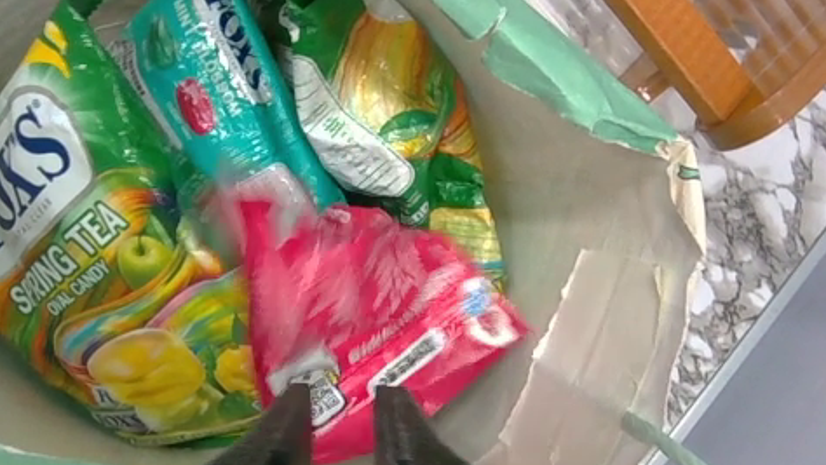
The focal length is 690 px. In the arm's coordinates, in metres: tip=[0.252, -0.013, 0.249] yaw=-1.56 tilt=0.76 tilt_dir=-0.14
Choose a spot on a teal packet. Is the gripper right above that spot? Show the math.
Teal packet: pixel (192, 53)
Spot straight below the gripper: (324, 349)
Error right in the picture ≈ -0.037 m
Error up in the picture ≈ 0.090 m
Picture right, in the arm's axes = (cos(yaw), sin(yaw)) = (cos(-1.56), sin(-1.56)) = (0.011, -1.000)
Picture up, in the arm's axes = (-sin(yaw), cos(yaw)) = (1.000, 0.011)
Move = error right * picture right + error up * picture up = -0.037 * (0.011, -1.000) + 0.090 * (1.000, 0.011) = (0.090, 0.038) m
Goal = tip + move = (0.252, -0.013) + (0.090, 0.038) = (0.342, 0.025) m
Distance to move = sqrt(0.090^2 + 0.038^2) = 0.098 m
Lined up (within 0.02 m)? 0.098 >= 0.02, so no
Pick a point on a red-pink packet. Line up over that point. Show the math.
Red-pink packet: pixel (363, 302)
Spot straight below the gripper: (324, 349)
Error right in the picture ≈ 0.012 m
Error up in the picture ≈ 0.013 m
Picture right, in the arm's axes = (cos(yaw), sin(yaw)) = (cos(-1.56), sin(-1.56)) = (0.011, -1.000)
Picture up, in the arm's axes = (-sin(yaw), cos(yaw)) = (1.000, 0.011)
Move = error right * picture right + error up * picture up = 0.012 * (0.011, -1.000) + 0.013 * (1.000, 0.011) = (0.013, -0.012) m
Goal = tip + move = (0.252, -0.013) + (0.013, -0.012) = (0.265, -0.025) m
Distance to move = sqrt(0.013^2 + (-0.012)^2) = 0.018 m
Already lined up (within 0.02 m)? 0.018 < 0.02, so yes
